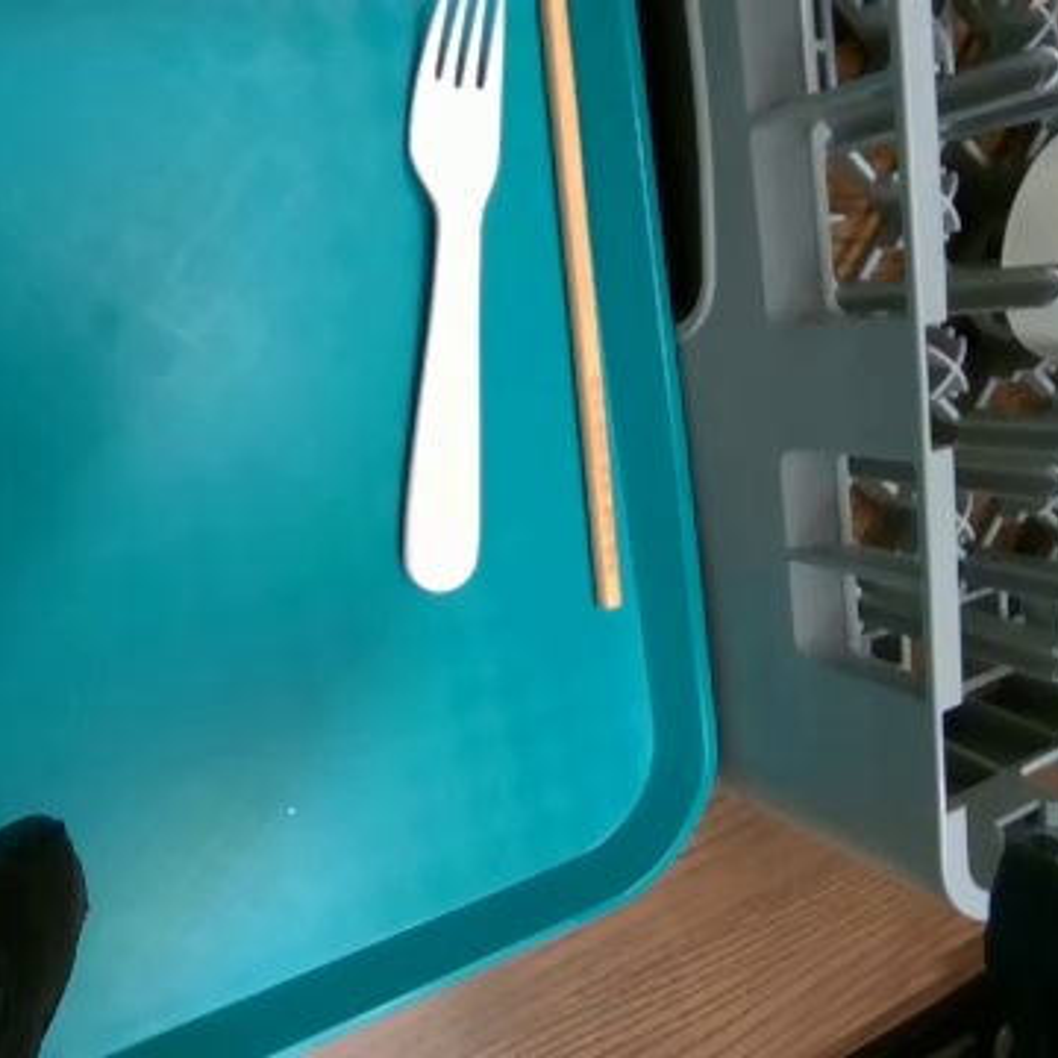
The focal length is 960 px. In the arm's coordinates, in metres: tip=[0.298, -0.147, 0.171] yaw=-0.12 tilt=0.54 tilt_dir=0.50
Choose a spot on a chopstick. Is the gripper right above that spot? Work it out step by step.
Chopstick: at (565, 107)
Spot straight below the gripper: (237, 567)
Offset right in the image ≈ 0.093 m
Offset up in the image ≈ 0.126 m
Image right, in the arm's axes = (cos(yaw), sin(yaw)) = (cos(-0.12), sin(-0.12)) = (0.993, -0.120)
Image up, in the arm's axes = (-sin(yaw), cos(yaw)) = (0.120, 0.993)
Move = offset right × image right + offset up × image up = 0.093 × (0.993, -0.120) + 0.126 × (0.120, 0.993) = (0.107, 0.114) m
New position = tip + move = (0.298, -0.147) + (0.107, 0.114) = (0.405, -0.033) m
Distance to move = √(0.107² + 0.114²) = 0.156 m
Lined up (within 0.02 m)? 0.156 ≥ 0.02, so no
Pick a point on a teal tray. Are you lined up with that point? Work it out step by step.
Teal tray: at (10, 233)
Spot straight below the gripper: (237, 567)
Offset right in the image ≈ -0.048 m
Offset up in the image ≈ 0.083 m
Image right, in the arm's axes = (cos(yaw), sin(yaw)) = (cos(-0.12), sin(-0.12)) = (0.993, -0.120)
Image up, in the arm's axes = (-sin(yaw), cos(yaw)) = (0.120, 0.993)
Move = offset right × image right + offset up × image up = -0.048 × (0.993, -0.120) + 0.083 × (0.120, 0.993) = (-0.038, 0.088) m
New position = tip + move = (0.298, -0.147) + (-0.038, 0.088) = (0.260, -0.059) m
Distance to move = √((-0.038)² + 0.088²) = 0.096 m
Lined up (within 0.02 m)? 0.096 ≥ 0.02, so no
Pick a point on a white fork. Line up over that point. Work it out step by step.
White fork: at (459, 74)
Spot straight below the gripper: (237, 567)
Offset right in the image ≈ 0.062 m
Offset up in the image ≈ 0.130 m
Image right, in the arm's axes = (cos(yaw), sin(yaw)) = (cos(-0.12), sin(-0.12)) = (0.993, -0.120)
Image up, in the arm's axes = (-sin(yaw), cos(yaw)) = (0.120, 0.993)
Move = offset right × image right + offset up × image up = 0.062 × (0.993, -0.120) + 0.130 × (0.120, 0.993) = (0.077, 0.122) m
New position = tip + move = (0.298, -0.147) + (0.077, 0.122) = (0.375, -0.025) m
Distance to move = √(0.077² + 0.122²) = 0.144 m
Already lined up (within 0.02 m)? 0.144 ≥ 0.02, so no
